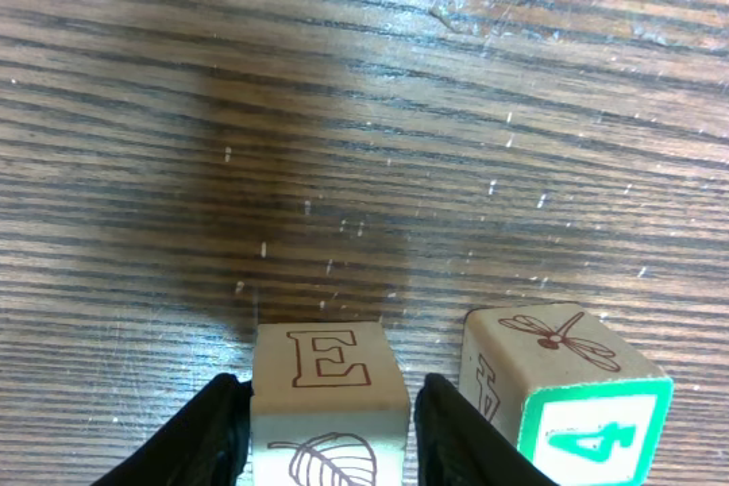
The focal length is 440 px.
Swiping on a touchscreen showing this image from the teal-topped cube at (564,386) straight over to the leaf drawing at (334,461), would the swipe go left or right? Left.
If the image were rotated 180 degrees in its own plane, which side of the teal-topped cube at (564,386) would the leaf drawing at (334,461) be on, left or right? Right.
